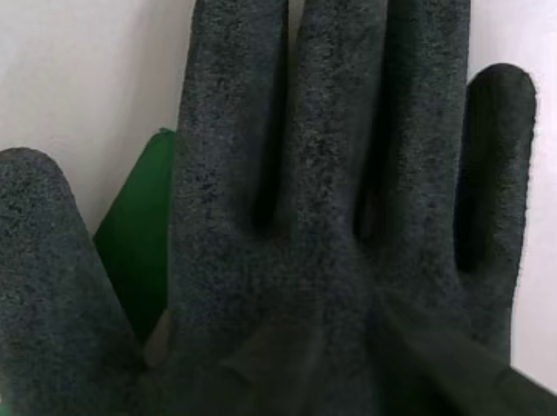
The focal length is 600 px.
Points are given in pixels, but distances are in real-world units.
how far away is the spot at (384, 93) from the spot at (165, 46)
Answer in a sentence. The Euclidean distance from the spot at (165, 46) to the spot at (384, 93) measures 5.8 cm.
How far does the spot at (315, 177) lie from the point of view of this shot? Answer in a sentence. The spot at (315, 177) appears at a camera distance of 11.9 cm.
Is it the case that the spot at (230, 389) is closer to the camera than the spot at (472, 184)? Yes.
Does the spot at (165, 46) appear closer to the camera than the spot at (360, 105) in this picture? No.
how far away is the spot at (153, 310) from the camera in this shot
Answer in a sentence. The distance from the camera to the spot at (153, 310) comes out to 15.3 cm.
